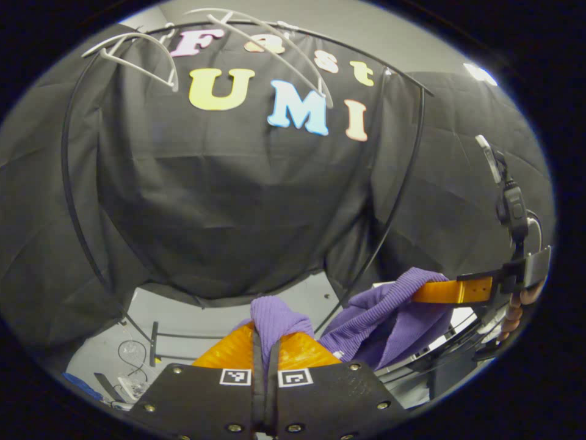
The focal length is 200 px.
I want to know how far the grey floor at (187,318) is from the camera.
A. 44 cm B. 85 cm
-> B
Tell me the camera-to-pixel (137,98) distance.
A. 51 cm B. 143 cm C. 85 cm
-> A
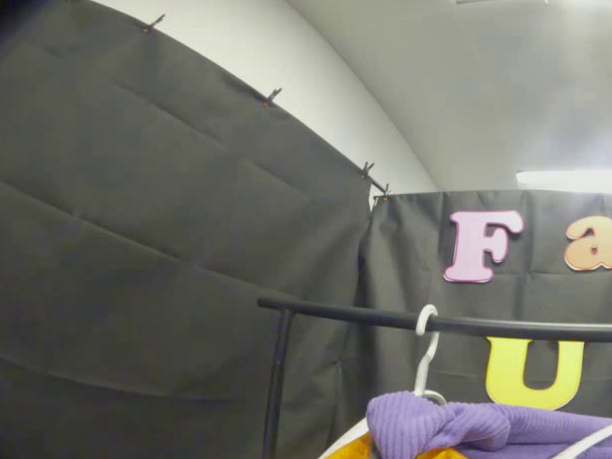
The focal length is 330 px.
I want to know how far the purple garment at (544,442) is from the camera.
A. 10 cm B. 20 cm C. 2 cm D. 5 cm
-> A
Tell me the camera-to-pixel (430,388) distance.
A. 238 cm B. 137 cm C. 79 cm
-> C
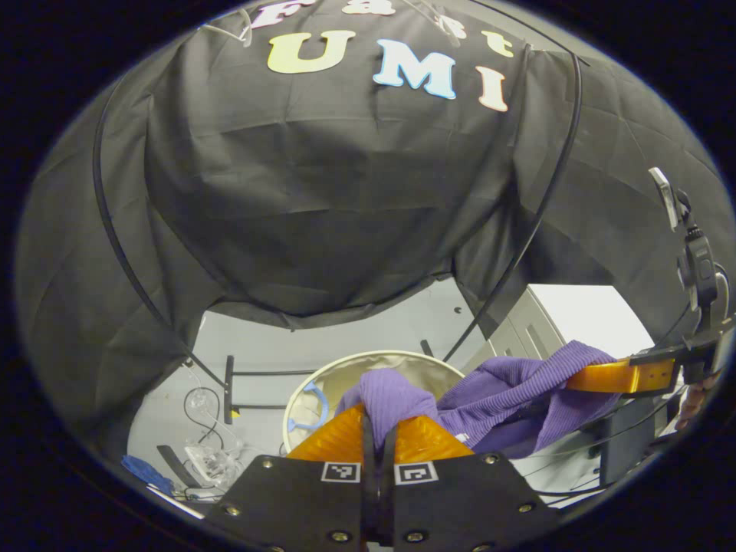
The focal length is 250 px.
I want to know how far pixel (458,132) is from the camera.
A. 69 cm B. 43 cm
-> A
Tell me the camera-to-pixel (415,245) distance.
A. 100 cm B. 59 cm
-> A
